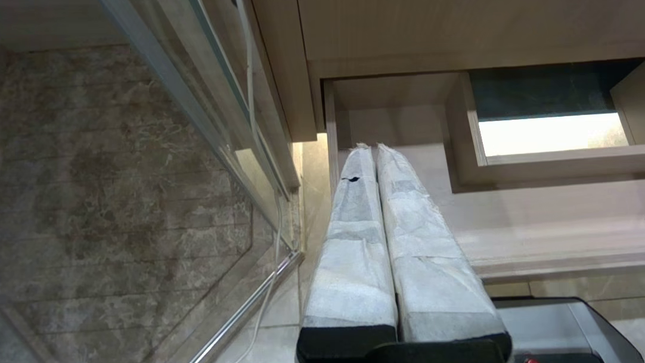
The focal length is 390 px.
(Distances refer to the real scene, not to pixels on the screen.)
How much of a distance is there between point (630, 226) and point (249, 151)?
0.771 m

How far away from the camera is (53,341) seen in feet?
3.055

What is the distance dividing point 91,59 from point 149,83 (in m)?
0.244

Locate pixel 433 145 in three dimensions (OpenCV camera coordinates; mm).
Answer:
(237, -76, 822)

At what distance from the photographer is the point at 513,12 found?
544 mm

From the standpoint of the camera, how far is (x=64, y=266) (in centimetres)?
99.0

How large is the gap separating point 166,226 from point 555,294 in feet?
3.342

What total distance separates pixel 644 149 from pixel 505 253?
313 mm

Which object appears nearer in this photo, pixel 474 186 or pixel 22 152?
pixel 474 186

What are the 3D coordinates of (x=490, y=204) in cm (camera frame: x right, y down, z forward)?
(34.4, 4.9, 77.6)

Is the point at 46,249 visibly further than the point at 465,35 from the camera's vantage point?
Yes

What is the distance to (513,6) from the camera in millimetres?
532

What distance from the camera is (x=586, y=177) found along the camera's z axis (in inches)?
30.83

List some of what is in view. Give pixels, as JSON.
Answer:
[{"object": "glass panel", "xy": [196, 108]}]

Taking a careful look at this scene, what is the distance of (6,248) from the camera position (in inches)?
40.13

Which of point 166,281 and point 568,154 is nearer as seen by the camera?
point 568,154

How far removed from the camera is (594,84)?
0.880 metres

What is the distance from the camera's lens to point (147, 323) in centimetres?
92.6
